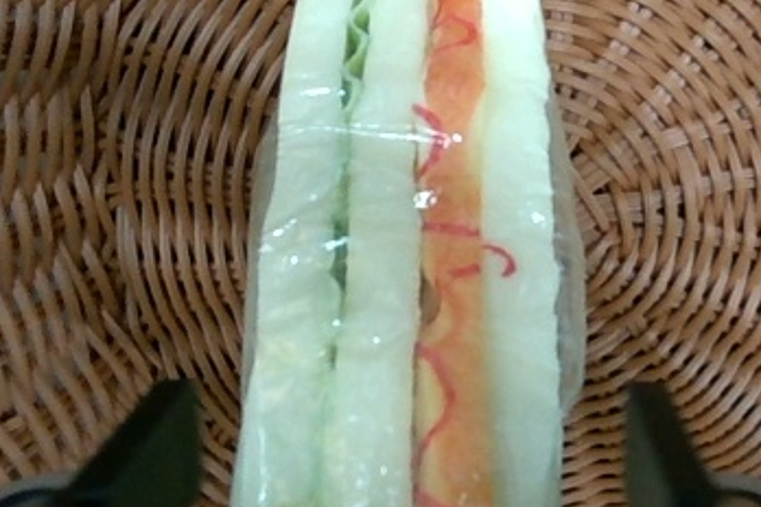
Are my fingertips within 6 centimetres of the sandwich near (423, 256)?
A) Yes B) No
A
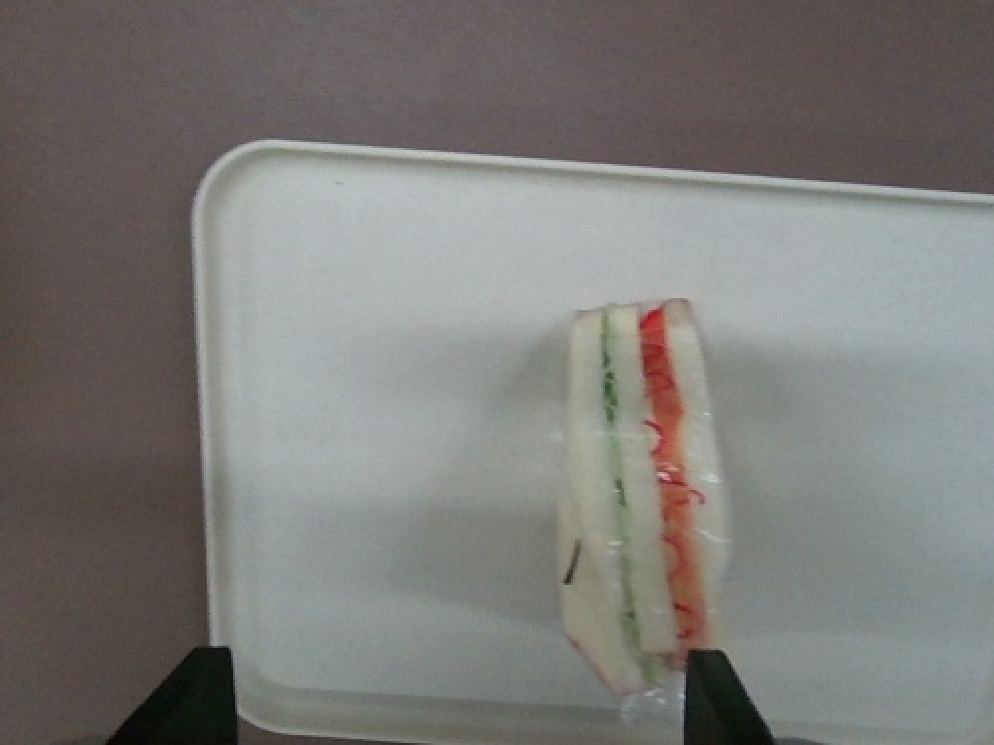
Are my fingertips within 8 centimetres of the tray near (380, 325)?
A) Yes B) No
B
